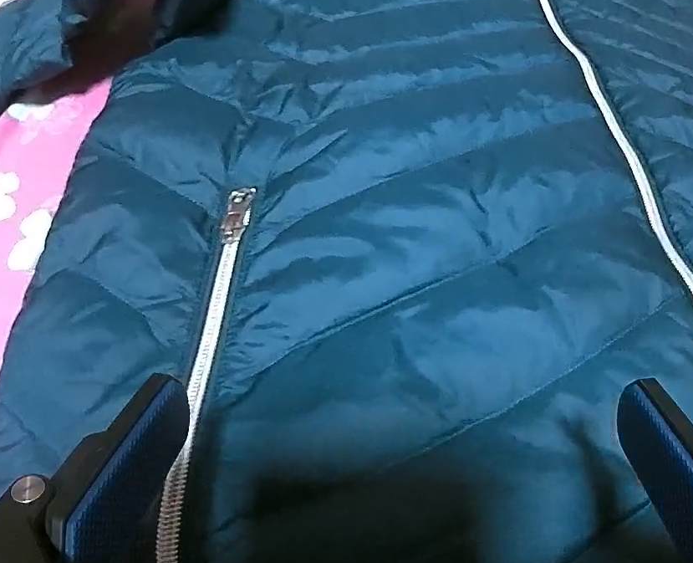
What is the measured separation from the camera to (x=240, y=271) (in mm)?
186

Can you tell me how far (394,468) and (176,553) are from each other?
68 millimetres

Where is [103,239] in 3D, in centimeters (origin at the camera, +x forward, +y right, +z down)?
(18.6, -9.6, -1.5)

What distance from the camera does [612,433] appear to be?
0.14 metres

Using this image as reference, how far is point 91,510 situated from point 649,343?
0.17 meters

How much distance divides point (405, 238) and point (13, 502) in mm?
149

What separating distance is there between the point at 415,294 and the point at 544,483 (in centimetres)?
7.5

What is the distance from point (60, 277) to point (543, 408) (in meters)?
0.17

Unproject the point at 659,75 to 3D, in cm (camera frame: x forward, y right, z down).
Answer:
(26.2, 19.4, -12.8)

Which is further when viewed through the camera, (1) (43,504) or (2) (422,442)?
(2) (422,442)

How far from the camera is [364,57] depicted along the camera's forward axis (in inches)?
10.21

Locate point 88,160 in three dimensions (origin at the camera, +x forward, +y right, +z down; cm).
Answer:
(21.1, -12.0, -5.3)

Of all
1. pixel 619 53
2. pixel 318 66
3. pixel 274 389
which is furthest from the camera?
pixel 619 53

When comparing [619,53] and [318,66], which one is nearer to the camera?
[318,66]

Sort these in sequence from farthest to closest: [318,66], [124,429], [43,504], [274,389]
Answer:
1. [318,66]
2. [274,389]
3. [124,429]
4. [43,504]

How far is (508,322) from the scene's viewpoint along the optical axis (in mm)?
160

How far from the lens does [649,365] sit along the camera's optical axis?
0.482 ft

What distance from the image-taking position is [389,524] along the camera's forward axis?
0.13 meters

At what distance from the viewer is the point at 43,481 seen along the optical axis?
7.7 cm

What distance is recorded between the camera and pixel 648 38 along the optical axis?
0.31 metres

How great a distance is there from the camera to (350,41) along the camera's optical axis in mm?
275

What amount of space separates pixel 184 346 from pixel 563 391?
0.12 meters
